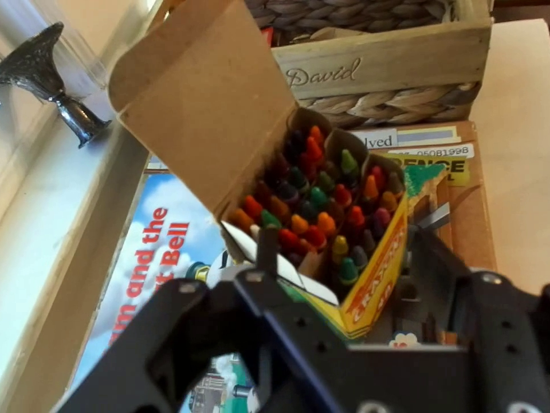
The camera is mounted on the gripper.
Compare the depth of the lettering near <323, 75> and the crayons near <326, 223>. Which is farther? Answer: Probably the lettering.
Compare the depth of point <220, 77> and point <499, 160>. Which is farther? Answer: Probably point <499, 160>.
Compare the depth of point <264, 210> and the basket near <429, 57>. Which is farther? Answer: Probably the basket near <429, 57>.
Compare the depth of point <99, 222> and point <396, 80>. Which is farther? Answer: Probably point <99, 222>.
Compare the depth of point <248, 123> and point <66, 369>. Which is farther? Answer: Probably point <66, 369>.
